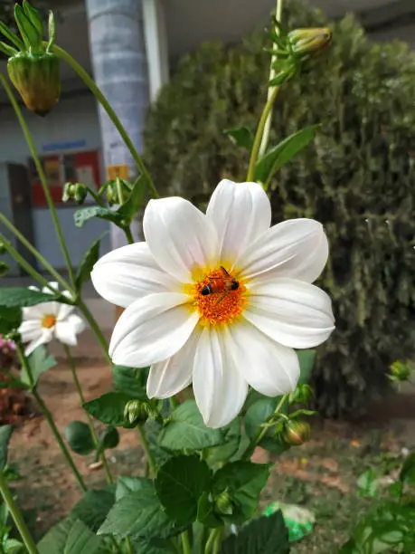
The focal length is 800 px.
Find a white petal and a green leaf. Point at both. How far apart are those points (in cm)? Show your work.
White petal: at (217, 380), depth ≈ 30.5 cm
Green leaf: at (137, 517), depth ≈ 35.7 cm
Difference in the image plane ≈ 7.6 cm
Depth difference = 35.7 - 30.5 = 5.2 cm
Distance = sqrt(difference in the image plane^2 + depth difference^2) = sqrt(7.6^2 + 5.2^2) = 9.2 cm
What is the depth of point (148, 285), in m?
0.308
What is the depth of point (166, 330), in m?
0.305
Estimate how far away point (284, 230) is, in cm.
30.7
